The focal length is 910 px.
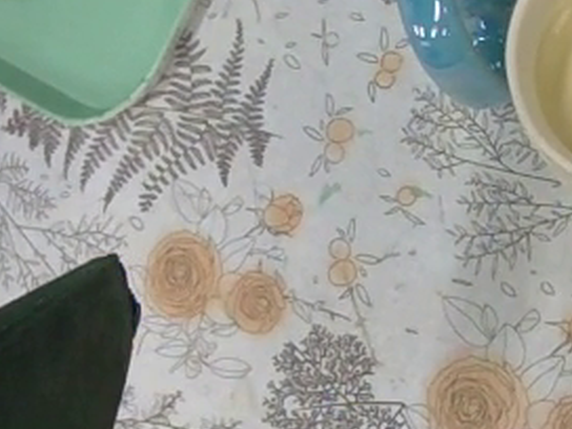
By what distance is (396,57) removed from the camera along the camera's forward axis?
0.383m

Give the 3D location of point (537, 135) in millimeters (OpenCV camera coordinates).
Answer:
(76, -24, 266)

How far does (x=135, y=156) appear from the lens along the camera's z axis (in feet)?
1.452

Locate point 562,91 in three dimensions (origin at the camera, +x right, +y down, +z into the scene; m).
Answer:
(0.105, -0.047, 0.334)

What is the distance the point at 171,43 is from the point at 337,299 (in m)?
0.141

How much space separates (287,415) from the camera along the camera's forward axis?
387 millimetres

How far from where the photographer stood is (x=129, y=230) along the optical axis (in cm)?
43.9

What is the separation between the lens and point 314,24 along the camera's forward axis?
405mm

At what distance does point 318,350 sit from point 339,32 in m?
0.138

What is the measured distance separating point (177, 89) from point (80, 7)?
7.5cm

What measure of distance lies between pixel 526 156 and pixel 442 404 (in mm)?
103

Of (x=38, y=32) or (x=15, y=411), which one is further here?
(x=38, y=32)

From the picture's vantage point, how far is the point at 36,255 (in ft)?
1.521

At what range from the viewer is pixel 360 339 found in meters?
0.376

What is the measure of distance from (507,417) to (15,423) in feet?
0.867

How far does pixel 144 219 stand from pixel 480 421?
0.182 metres

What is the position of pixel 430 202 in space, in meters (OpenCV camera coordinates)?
(0.059, -0.005, 0.368)

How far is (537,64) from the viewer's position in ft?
0.951

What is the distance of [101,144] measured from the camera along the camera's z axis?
0.453 metres
